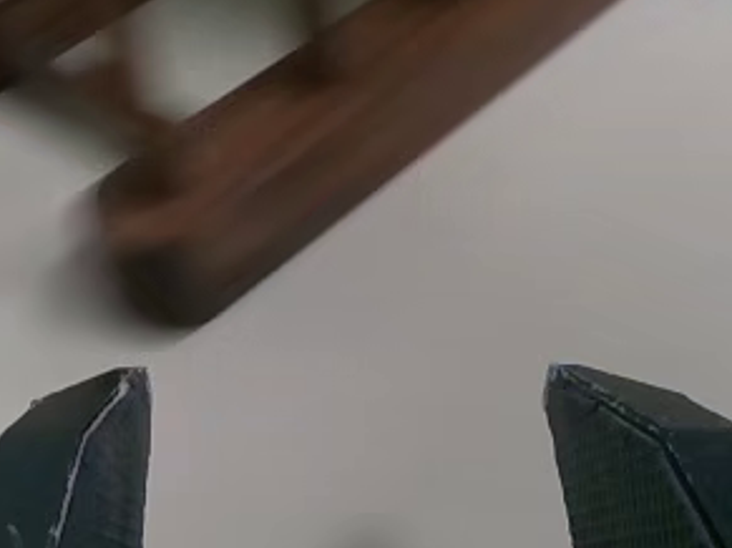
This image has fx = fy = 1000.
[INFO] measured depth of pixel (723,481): 8 cm.
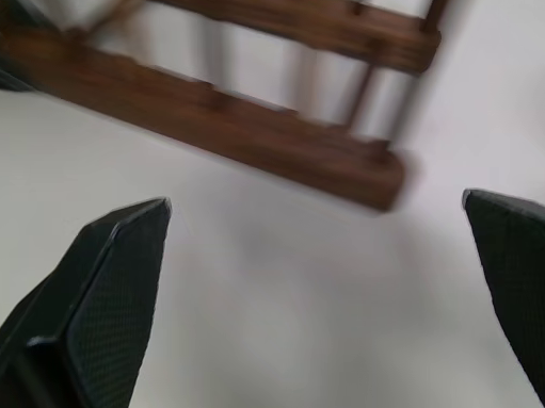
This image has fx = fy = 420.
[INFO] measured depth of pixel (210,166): 20 cm.
